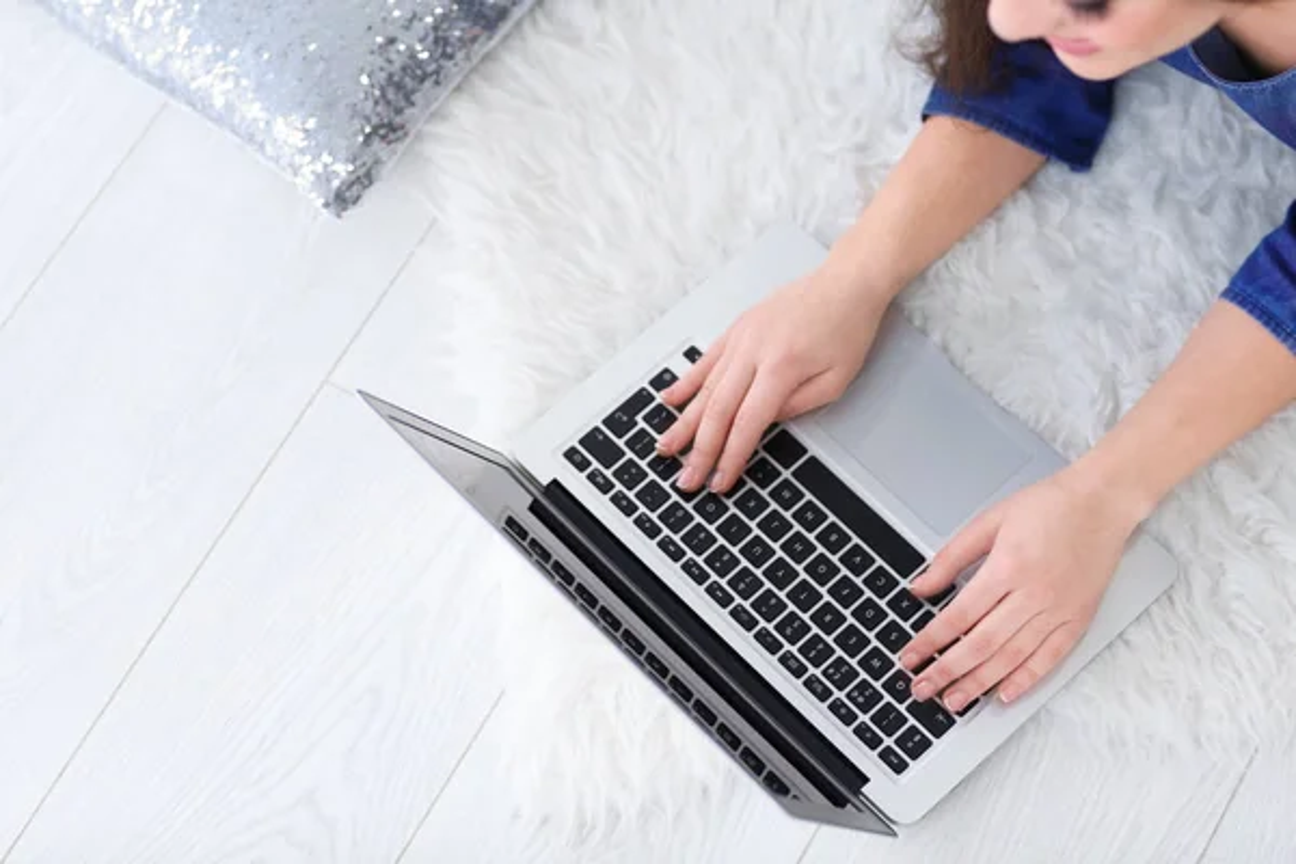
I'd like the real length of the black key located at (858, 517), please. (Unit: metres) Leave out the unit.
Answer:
0.09
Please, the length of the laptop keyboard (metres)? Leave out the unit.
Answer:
0.27
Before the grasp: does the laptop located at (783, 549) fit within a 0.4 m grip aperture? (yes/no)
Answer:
Yes
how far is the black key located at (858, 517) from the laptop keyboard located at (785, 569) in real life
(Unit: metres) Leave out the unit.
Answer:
0.05
